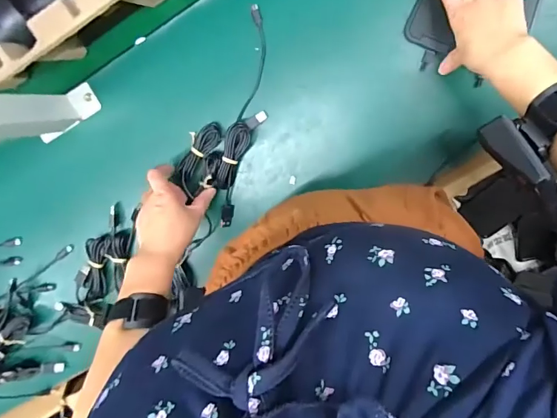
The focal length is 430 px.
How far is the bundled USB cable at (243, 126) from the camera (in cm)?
55.6
